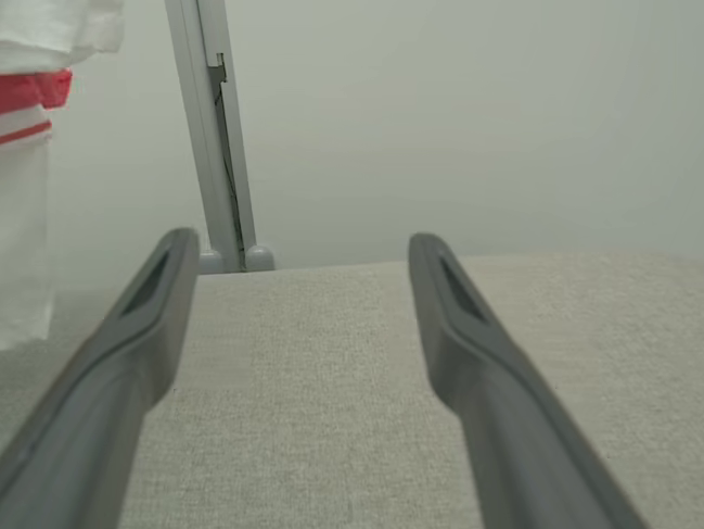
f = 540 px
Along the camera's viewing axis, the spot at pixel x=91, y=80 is 60 centimetres out.
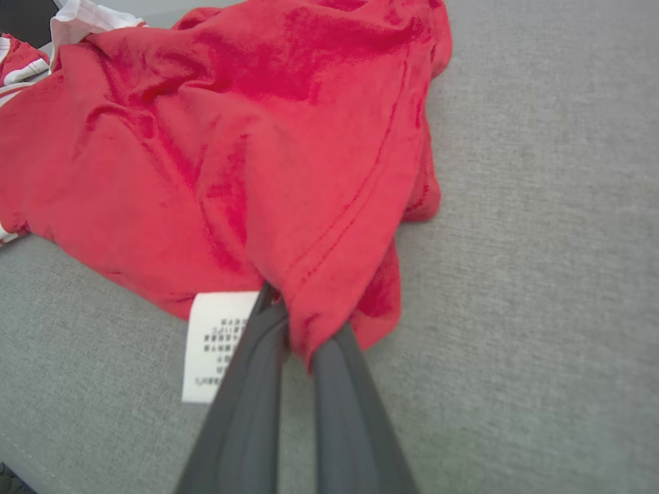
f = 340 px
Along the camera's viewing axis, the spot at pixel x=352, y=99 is 19 centimetres out.
